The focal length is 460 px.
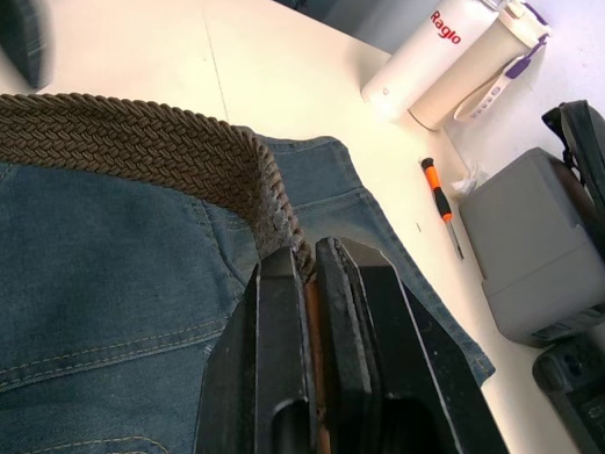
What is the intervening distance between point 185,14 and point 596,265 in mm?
518

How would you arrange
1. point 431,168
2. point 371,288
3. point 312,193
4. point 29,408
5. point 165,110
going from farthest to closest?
point 431,168 > point 312,193 > point 29,408 > point 165,110 > point 371,288

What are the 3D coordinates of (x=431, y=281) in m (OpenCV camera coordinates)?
(0.139, 0.059, 0.501)

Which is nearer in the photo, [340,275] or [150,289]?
[340,275]

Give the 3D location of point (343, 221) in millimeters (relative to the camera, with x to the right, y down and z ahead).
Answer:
(41, -6, 463)

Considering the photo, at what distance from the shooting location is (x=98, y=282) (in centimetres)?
27.9

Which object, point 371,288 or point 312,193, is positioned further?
point 312,193

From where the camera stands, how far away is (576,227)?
48.8cm

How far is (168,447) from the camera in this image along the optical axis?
0.250 meters

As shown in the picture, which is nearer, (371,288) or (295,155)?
(371,288)

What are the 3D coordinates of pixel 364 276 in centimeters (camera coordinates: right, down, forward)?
(1.0, 0.8, 7.5)

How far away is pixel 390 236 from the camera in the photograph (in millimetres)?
493

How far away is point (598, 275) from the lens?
0.458 meters

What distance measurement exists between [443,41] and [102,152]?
526 mm

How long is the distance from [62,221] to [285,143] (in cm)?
24.4

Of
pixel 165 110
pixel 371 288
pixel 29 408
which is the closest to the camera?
pixel 371 288

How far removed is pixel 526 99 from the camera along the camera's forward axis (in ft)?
2.121

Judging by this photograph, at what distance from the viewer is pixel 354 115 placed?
607mm

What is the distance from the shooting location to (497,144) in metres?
0.679

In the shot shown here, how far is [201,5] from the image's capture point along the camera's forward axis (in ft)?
1.789

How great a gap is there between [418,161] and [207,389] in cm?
60.8

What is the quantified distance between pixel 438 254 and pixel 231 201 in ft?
1.440

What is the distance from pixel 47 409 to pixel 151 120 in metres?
0.179
